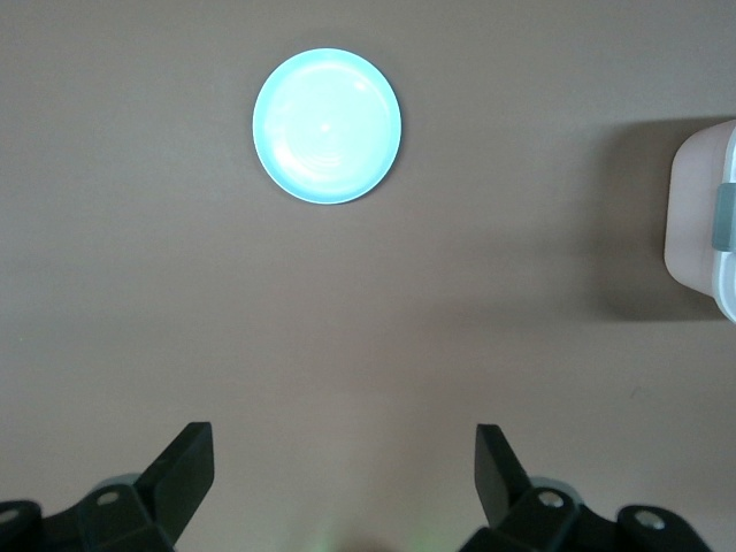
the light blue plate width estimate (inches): 7.3
